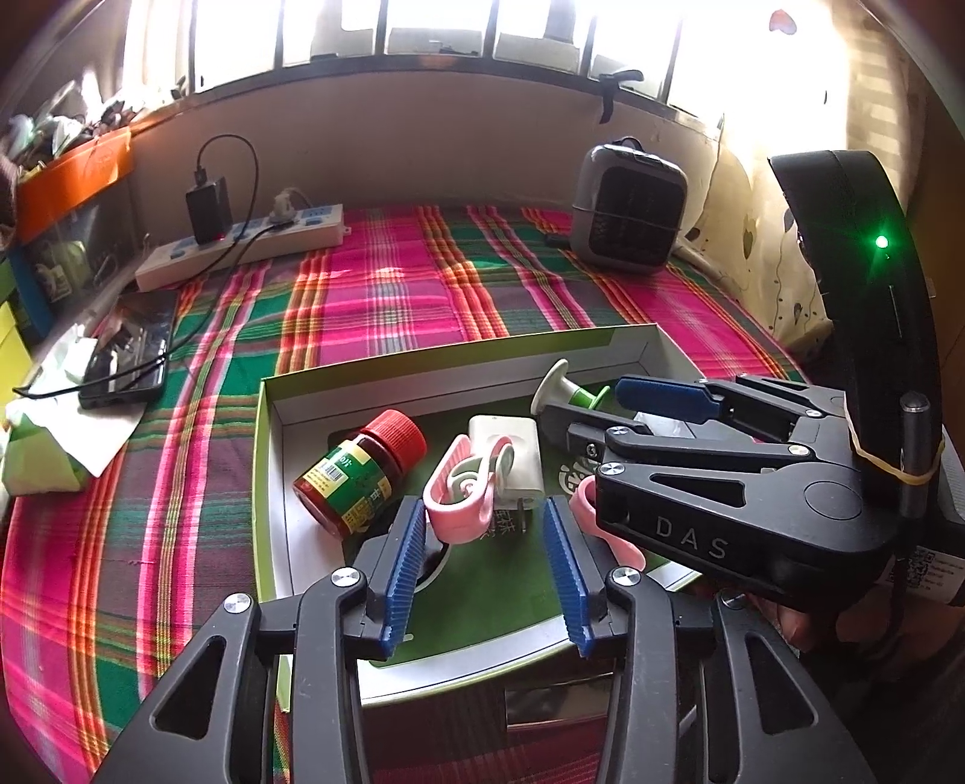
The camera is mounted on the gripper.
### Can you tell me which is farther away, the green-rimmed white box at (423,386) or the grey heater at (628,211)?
The grey heater

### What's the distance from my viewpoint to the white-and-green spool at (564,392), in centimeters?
Roughly 19 cm

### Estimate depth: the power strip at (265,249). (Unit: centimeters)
Roughly 31 cm

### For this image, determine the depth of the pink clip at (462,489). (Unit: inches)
Roughly 5 in

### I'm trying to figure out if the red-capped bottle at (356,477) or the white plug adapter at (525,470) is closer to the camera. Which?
The red-capped bottle

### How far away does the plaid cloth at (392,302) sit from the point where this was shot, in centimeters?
Roughly 26 cm

